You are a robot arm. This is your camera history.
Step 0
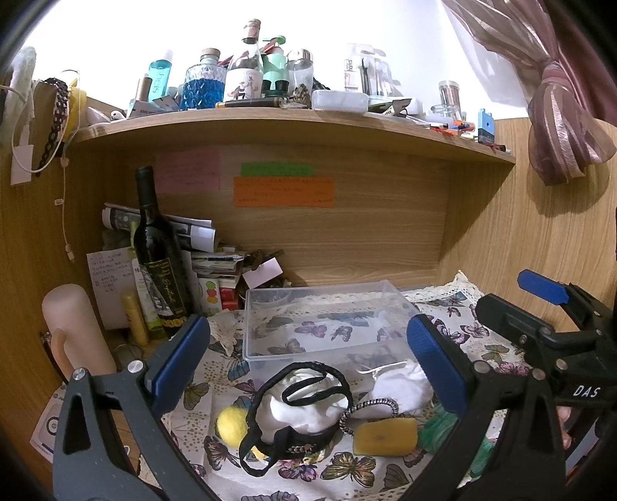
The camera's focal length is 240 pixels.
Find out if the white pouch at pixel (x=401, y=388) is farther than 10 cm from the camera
Yes
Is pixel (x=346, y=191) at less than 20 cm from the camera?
No
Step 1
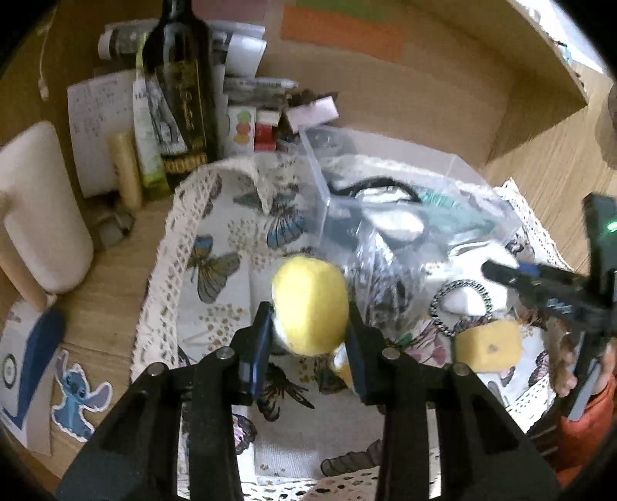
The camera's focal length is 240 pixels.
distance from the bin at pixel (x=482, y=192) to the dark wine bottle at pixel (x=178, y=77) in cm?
Approximately 38.3 cm
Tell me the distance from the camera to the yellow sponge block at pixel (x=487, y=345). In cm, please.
Approximately 12.1 cm
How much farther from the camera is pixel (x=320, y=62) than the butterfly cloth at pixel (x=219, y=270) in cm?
Approximately 11.7 cm
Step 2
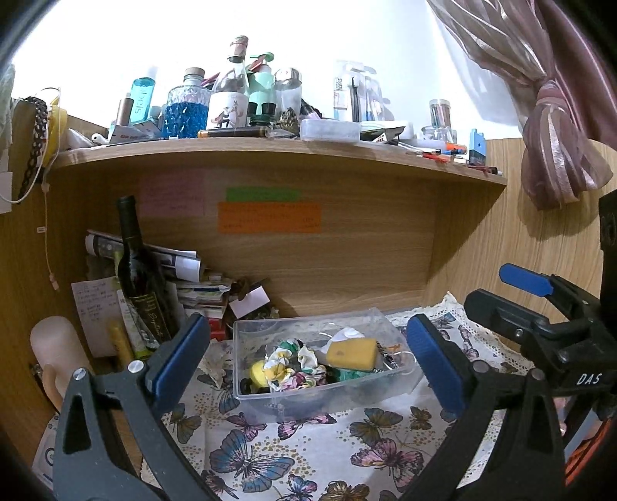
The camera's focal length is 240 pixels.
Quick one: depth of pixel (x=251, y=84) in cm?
Approximately 32.8 cm
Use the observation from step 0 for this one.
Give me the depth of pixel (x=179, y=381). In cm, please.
Approximately 6.9 cm
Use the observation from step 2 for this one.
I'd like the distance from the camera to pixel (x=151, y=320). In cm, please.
Approximately 26.7 cm
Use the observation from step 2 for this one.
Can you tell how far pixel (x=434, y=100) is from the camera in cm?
Approximately 42.2 cm
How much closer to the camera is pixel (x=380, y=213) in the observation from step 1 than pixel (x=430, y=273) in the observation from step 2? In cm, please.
42.0 cm
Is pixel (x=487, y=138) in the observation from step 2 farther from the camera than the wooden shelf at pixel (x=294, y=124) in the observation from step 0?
Yes
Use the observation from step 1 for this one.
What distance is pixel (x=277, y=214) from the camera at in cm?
Approximately 24.5 cm
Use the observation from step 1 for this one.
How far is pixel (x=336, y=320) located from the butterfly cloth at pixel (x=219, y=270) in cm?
Approximately 11.6 cm
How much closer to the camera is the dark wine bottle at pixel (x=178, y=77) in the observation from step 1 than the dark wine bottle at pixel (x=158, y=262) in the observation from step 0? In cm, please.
13.7 cm
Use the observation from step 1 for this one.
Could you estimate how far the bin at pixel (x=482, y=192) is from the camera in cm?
Approximately 26.1 cm
